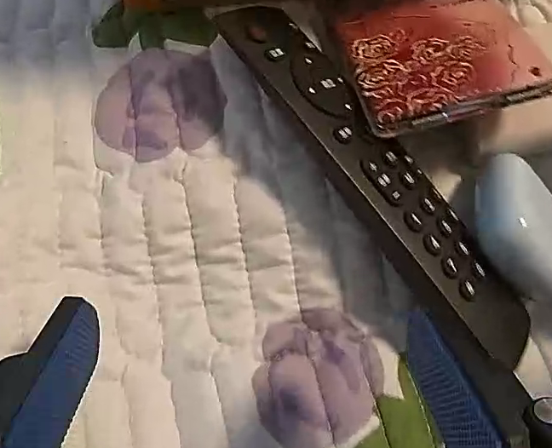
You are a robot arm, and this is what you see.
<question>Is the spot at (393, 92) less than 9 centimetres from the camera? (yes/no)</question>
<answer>no</answer>
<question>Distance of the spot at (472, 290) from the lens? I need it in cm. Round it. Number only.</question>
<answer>16</answer>
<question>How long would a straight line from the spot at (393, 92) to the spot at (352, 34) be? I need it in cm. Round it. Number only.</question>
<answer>3</answer>
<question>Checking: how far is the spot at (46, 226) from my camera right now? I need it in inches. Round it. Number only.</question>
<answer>6</answer>
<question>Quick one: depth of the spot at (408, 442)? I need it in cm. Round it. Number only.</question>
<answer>15</answer>
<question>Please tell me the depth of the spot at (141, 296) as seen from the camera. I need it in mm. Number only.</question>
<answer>154</answer>
